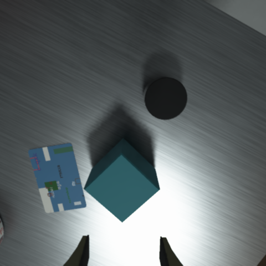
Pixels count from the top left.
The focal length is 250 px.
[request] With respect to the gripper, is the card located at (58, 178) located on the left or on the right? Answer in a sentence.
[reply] Aligning the TCP with the card located at (58, 178) requires a shift to the left.
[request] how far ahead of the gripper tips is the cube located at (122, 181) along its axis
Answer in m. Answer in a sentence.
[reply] Moving straight along its axis, the tool tip reaches the level of the cube located at (122, 181) after 0.08 meters.
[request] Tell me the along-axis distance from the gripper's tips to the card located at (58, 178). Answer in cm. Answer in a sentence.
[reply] Along the tool axis, the card located at (58, 178) sits beyond the tool tip by 14 centimeters.
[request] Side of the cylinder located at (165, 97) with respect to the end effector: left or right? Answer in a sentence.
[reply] To line up with the cylinder located at (165, 97), the gripper must shift right.
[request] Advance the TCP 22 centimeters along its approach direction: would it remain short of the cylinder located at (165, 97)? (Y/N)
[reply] N
